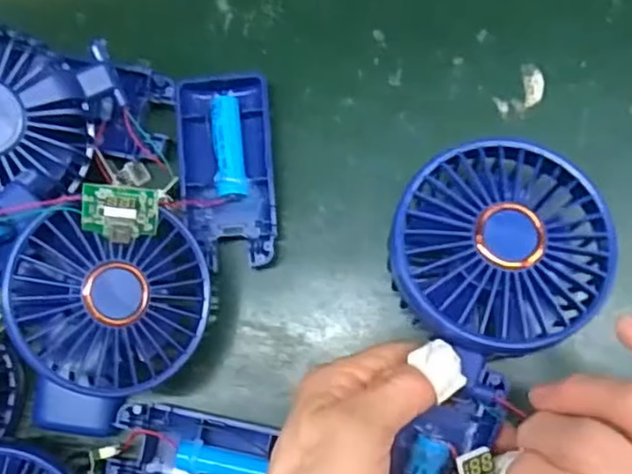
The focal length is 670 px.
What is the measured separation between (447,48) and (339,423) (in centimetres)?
19.7

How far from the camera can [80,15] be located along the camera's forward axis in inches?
14.33

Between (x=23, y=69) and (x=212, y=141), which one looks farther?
(x=212, y=141)

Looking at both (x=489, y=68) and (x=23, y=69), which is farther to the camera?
(x=489, y=68)

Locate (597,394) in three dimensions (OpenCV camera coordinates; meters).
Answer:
(0.091, 0.052, 0.215)

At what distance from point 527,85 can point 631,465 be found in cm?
18.7

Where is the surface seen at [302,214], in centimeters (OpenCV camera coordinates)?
(-0.7, -1.0, 33.0)

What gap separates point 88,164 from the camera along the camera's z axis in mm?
322

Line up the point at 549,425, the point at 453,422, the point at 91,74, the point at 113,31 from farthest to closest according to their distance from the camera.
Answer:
the point at 113,31 → the point at 91,74 → the point at 453,422 → the point at 549,425

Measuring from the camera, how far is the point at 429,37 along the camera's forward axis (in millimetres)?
338

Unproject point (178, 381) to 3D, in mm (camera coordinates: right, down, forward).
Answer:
(-69, 73, 324)

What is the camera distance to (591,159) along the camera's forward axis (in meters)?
0.319

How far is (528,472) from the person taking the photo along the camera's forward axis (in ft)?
0.709

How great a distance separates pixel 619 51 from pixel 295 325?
0.198 meters

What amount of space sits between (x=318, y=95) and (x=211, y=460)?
185 millimetres

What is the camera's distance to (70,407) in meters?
0.313

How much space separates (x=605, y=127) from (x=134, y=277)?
225 millimetres

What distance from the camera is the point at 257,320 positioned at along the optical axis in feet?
1.064

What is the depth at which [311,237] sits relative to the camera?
0.327m

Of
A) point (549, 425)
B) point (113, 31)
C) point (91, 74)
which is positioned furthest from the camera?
point (113, 31)

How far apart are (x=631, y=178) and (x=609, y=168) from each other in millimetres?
11

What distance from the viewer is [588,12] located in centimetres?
33.1

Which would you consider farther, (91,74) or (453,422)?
(91,74)
